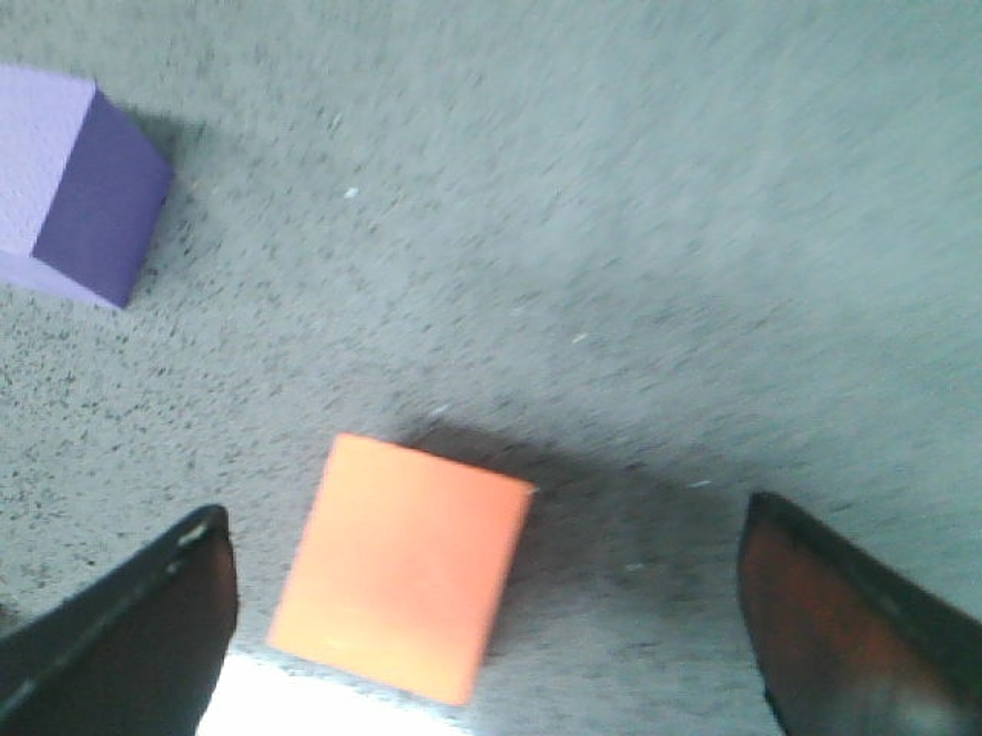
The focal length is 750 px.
**Question:** Suppose the picture is drawn on a screen starting at its top row. Which shows up first, the purple foam cube at column 83, row 180 or the orange block at column 390, row 598? Format: JSON
**Answer:** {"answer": "the purple foam cube"}

**Question:** Reading the picture like a line of English text, which of the purple foam cube at column 83, row 180 or the orange block at column 390, row 598 would you reach last? Format: JSON
**Answer:** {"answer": "the orange block"}

**Question:** If the image were mirrored left-to-right, which side would the purple foam cube at column 83, row 180 be on relative to the orange block at column 390, row 598, left or right? Format: JSON
**Answer:** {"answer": "right"}

